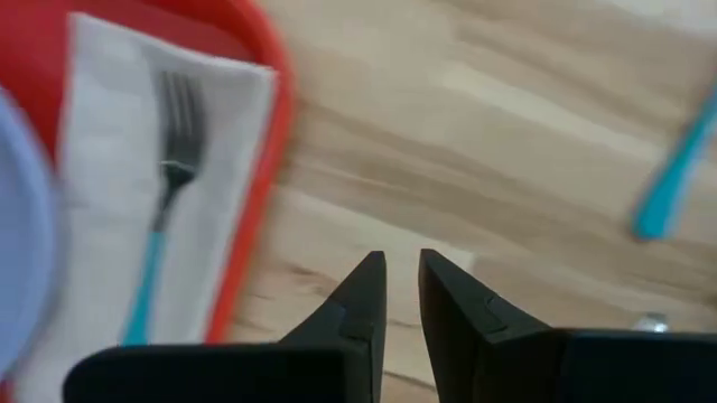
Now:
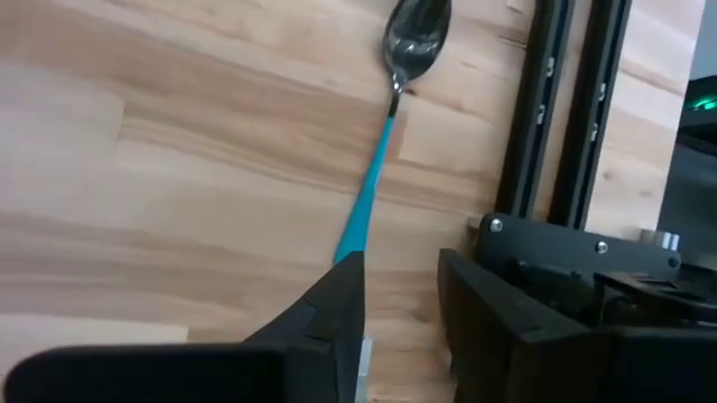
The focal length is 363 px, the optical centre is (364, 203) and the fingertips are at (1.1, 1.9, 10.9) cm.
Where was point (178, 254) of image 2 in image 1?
[479, 179]
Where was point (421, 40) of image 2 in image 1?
out of view
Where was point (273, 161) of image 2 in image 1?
[585, 98]
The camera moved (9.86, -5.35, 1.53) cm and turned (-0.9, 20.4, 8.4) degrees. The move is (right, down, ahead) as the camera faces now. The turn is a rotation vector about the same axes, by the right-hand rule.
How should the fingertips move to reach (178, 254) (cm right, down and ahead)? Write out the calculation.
Match in image 1: (479, 179)
Lens distortion: small
Without the rotation = (479, 179) rotated by (0.9, -20.4, -8.4) degrees = (342, 168)
Disparity in x = 342 − 178 = 164 px
Pixels from centre = 342 − 364 = -22 px
Depth = (focal length × move right − pixels from centre × move ahead) ÷ disparity = (363 × 9.86 − (-22) × 1.53) ÷ 164 = (3579.18 − (-33.66)) ÷ 164 = 3612.84 ÷ 164 = 22.0 cm
Right of the camera = (x − centre x) × depth ÷ focal length = (178 − 364) × 22.0 ÷ 363 = -11.3 cm
Down from the camera = (y − centre y) × depth ÷ focal length = (254 − 203) × 22.0 ÷ 363 = 3.1 cm
From the fingertips = (right, down, depth) − fingertips = (-11.3, 3.1, 22.0) − (1.1, 1.9, 10.9) = (-12.4, 1.2, 11.1) cm
Is that point where the fingertips would close? no
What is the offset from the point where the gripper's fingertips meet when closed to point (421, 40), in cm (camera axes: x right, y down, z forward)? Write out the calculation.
Match in image 1: out of view, so can't triangulate
Depth by eye ≈ 24.5 cm
Right of the camera = (x − centre x) × depth ÷ focal length = (421 − 364) × 24.5 ÷ 363 = 3.8 cm
Down from the camera = (y − centre y) × depth ÷ focal length = (40 − 203) × 24.5 ÷ 363 = -11.0 cm
From the fingertips = (right, down, depth) − fingertips = (3.8, -11.0, 24.5) − (1.1, 1.9, 10.9) = (2.7, -12.9, 13.6) cm
Is that point where the fingertips would close? no
